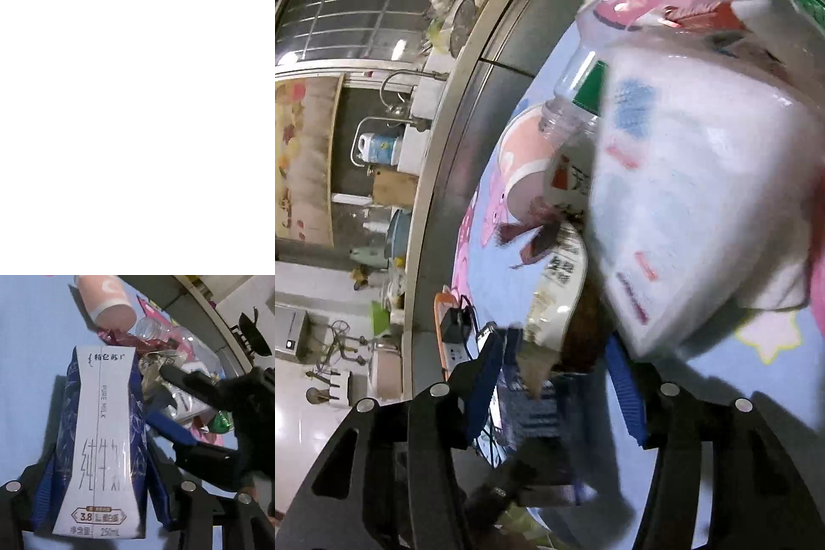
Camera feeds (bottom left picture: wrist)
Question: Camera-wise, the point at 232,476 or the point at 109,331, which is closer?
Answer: The point at 232,476 is closer to the camera.

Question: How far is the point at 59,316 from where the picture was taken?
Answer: 17.8 cm from the camera.

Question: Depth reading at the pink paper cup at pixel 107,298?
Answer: Approximately 19.2 cm.

